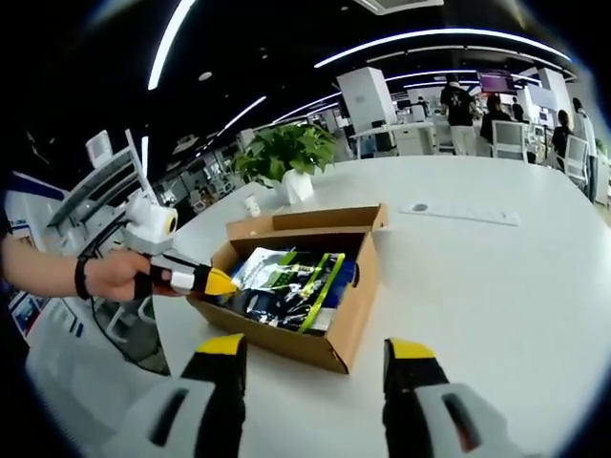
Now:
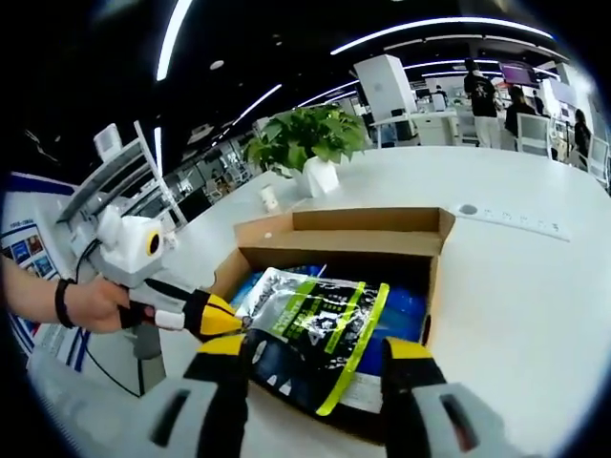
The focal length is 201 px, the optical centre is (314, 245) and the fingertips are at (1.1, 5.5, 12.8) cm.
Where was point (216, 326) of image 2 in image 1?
[217, 288]
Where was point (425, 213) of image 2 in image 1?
[376, 210]
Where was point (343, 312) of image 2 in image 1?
[313, 272]
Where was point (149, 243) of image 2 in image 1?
[169, 223]
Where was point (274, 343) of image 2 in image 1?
[264, 295]
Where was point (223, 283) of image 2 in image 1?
[218, 267]
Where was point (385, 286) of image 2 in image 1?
[342, 255]
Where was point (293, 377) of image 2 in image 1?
[278, 314]
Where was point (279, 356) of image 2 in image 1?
[268, 302]
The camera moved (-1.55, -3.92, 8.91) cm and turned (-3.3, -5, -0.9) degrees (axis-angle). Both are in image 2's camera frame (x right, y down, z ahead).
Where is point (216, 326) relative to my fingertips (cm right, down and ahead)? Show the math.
Match in image 1: (217, 288)
Lens distortion: too large to triangulate
Depth by eye ≈ 18.4 cm
Right of the camera ≈ -10.4 cm
Down from the camera ≈ 8.6 cm
From the fingertips = (right, down, depth) − fingertips = (-10.4, 8.6, 18.4) − (1.1, 5.5, 12.8) = (-11.5, 3.1, 5.6) cm
Between the fingers? no
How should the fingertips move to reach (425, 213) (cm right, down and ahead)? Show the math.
Match in image 1: (376, 210)
Lens distortion: too large to triangulate
Depth by eye ≈ 27.9 cm
Right of the camera ≈ 17.5 cm
Down from the camera ≈ -5.1 cm
From the fingertips = (right, down, depth) − fingertips = (17.5, -5.1, 27.9) − (1.1, 5.5, 12.8) = (16.4, -10.6, 15.1) cm
Between the fingers? no
